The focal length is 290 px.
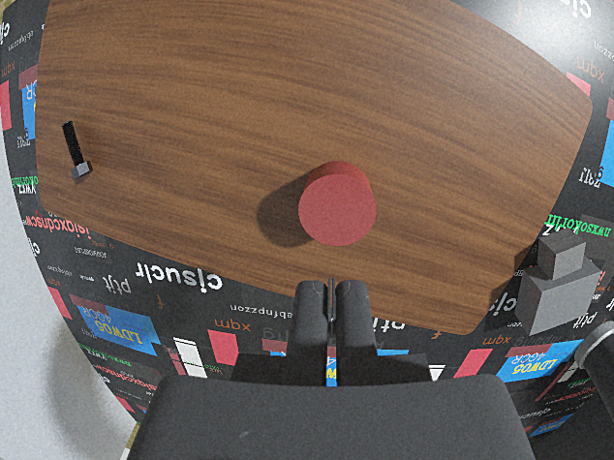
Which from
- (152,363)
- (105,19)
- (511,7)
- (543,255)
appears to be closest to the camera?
(511,7)

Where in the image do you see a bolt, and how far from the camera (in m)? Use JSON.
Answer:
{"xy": [76, 152], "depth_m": 0.194}

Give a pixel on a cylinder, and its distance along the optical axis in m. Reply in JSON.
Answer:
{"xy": [337, 204], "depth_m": 0.170}

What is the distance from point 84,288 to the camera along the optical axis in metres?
0.289

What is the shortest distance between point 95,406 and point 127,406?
119mm

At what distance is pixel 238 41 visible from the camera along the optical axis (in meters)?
0.161

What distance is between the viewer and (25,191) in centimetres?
23.4

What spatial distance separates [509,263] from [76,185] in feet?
1.399

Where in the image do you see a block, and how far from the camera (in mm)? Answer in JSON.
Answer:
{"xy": [561, 253], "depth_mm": 171}

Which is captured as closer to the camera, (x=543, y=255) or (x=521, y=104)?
(x=521, y=104)

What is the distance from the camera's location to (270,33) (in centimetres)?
15.7

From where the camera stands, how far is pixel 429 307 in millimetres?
242

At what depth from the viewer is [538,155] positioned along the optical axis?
16.8 centimetres

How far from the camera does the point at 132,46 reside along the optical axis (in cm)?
16.3

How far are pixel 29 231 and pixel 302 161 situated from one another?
15.32 inches

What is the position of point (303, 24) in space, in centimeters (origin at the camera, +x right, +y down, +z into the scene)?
(-0.4, -13.3, 15.3)

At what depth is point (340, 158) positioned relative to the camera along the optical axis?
192mm

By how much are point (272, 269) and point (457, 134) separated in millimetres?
180

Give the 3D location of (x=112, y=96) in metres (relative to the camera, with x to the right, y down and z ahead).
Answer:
(-0.162, -0.112, 0.182)
